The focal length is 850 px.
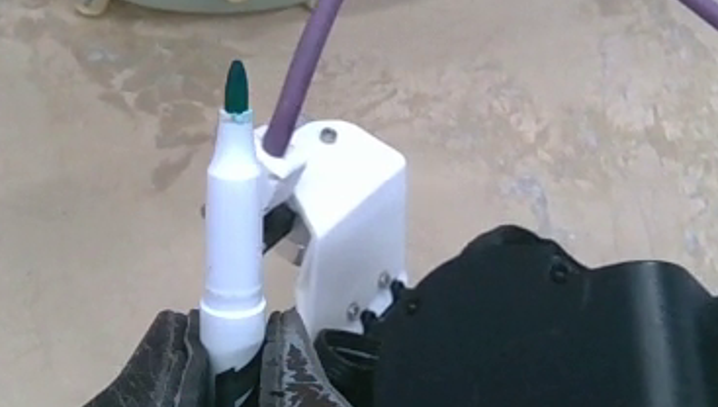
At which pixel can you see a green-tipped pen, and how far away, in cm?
(231, 210), 11.7 cm

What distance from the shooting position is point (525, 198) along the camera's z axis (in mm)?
561

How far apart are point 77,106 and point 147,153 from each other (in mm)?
50

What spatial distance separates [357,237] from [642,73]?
0.463 m

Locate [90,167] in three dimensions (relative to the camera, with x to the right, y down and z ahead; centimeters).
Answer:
(-15.1, -2.0, 46.2)

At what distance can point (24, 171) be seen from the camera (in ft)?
1.463

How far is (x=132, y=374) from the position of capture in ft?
0.353

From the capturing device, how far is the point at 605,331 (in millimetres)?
167

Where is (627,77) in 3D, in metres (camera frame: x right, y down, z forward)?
(0.199, -0.095, 0.649)

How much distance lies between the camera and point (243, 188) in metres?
0.116

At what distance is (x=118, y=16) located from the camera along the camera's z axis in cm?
51.3

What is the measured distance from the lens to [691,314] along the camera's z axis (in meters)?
0.172

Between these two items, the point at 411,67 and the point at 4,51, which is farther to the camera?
the point at 411,67

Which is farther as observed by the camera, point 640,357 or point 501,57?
point 501,57

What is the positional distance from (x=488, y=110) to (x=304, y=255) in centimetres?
35.3

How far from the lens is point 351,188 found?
25.9 centimetres

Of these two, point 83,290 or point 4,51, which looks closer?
point 83,290

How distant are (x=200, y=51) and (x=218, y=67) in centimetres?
1.5
